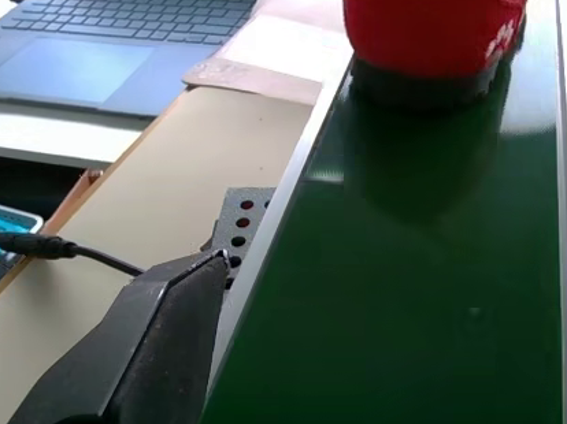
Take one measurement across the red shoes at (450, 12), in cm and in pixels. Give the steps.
True size ≈ 5.8 cm
Edges: (344, 12), (525, 12)
Apparent size = 525 - 344 = 181 px
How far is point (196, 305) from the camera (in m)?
0.086
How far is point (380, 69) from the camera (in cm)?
18.0
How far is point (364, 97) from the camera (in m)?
0.194
